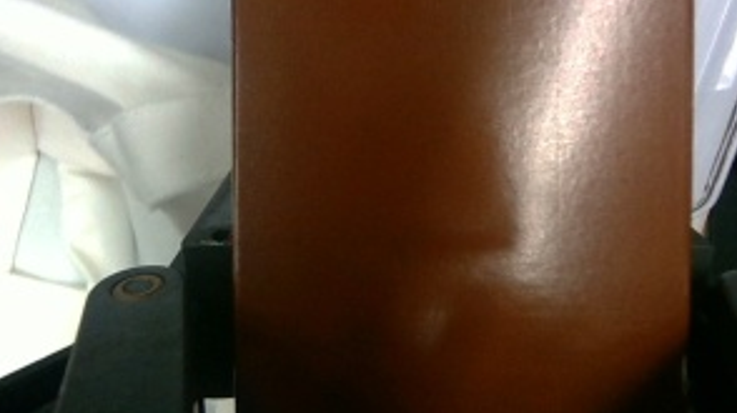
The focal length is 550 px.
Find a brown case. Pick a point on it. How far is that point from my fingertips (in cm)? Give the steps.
Where the fingertips would meet: pixel (419, 185), depth ≈ 11.2 cm
Brown case: pixel (459, 163), depth ≈ 6.7 cm
Ahead = object depth - fingertip depth = 6.7 - 11.2 = -4.5 cm
Right of the fingertips ≈ 0.1 cm
Down from the fingertips ≈ -0.3 cm
Straight-line distance = √(ahead² + right² + down²) = √((-4.5)² + 0.1² + (-0.3)²) = 4.5 cm
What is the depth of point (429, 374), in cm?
6.8
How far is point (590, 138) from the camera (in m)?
0.067
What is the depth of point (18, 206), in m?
0.243
